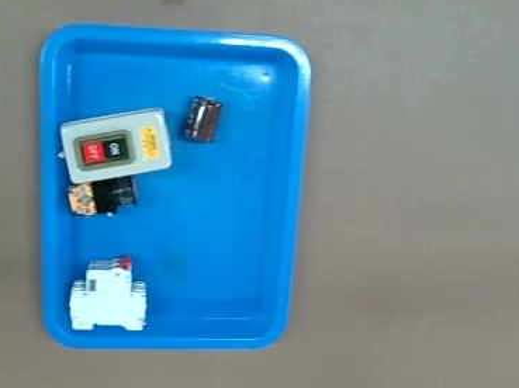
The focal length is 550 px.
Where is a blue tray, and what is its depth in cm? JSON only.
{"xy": [208, 234], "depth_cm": 60.1}
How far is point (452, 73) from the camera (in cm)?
57.8
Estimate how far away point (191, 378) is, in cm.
64.0
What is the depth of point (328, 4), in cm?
55.1
